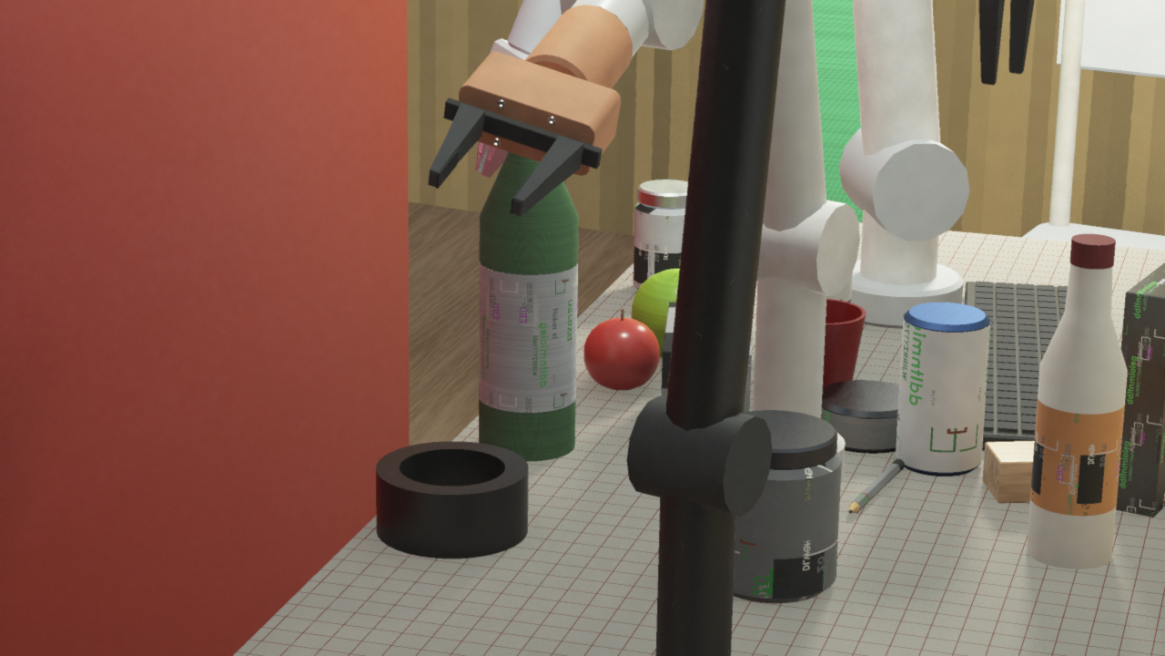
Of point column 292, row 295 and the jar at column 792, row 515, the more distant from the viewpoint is point column 292, row 295.
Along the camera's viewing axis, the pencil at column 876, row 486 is 193 cm out.
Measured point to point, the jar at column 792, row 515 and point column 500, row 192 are 38 cm apart.
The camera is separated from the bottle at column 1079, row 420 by 177 cm.
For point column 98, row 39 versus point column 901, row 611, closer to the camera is point column 901, row 611.
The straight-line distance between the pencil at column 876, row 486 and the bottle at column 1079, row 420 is 21 cm.
